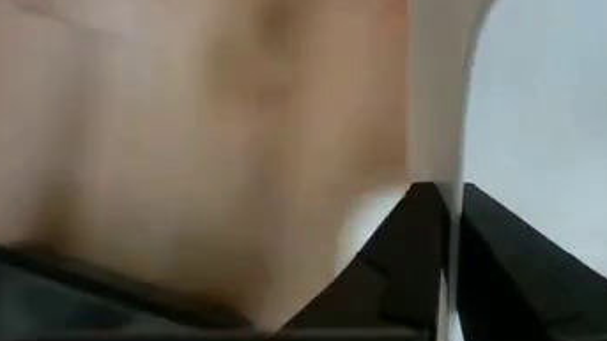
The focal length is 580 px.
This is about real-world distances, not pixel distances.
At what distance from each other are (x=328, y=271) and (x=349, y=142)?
79 mm

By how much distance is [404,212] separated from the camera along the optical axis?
0.090m

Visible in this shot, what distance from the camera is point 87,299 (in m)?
0.287

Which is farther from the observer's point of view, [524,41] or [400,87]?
[400,87]

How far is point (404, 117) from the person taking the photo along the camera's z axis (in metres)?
0.336

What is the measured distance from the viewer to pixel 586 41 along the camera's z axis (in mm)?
191

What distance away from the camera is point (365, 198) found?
348mm

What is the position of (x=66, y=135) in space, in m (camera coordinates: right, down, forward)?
(-0.121, -0.019, 0.324)

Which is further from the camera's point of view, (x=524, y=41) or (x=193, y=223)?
(x=193, y=223)

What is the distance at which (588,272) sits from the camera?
0.220 ft

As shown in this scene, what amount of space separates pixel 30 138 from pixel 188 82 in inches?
3.25

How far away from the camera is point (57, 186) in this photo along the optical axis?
32.9cm

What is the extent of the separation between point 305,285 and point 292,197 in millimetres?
54

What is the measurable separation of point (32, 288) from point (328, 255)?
150 millimetres

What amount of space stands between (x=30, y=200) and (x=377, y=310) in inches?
11.95

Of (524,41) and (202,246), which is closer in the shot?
(524,41)

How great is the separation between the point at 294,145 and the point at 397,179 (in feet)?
0.213

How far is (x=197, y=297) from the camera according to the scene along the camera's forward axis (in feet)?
1.146

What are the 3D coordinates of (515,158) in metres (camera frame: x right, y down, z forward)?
(0.078, -0.004, 0.203)

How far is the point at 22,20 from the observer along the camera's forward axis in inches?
12.21

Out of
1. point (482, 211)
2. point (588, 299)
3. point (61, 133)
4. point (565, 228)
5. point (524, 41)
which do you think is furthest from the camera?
point (61, 133)

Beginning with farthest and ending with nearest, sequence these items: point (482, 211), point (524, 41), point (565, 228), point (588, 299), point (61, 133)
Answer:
point (61, 133) → point (565, 228) → point (524, 41) → point (482, 211) → point (588, 299)

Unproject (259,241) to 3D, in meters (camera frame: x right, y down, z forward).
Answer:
(-0.024, 0.040, 0.346)
